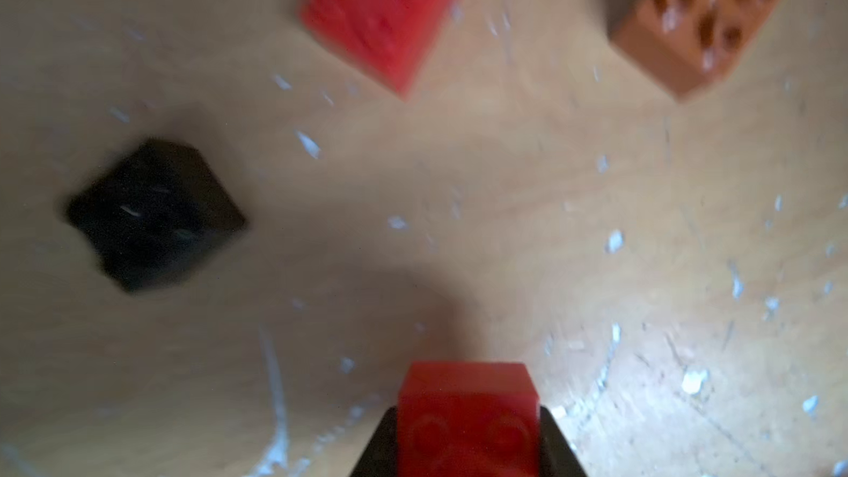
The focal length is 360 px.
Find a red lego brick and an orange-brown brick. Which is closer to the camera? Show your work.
Red lego brick: at (467, 406), depth ≈ 7.7 cm
Orange-brown brick: at (696, 19), depth ≈ 10.2 cm
Compare the depths: 7.7 < 10.2
Answer: red lego brick
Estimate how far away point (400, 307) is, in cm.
12.1
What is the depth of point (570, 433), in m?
0.123
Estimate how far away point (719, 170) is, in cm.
12.1
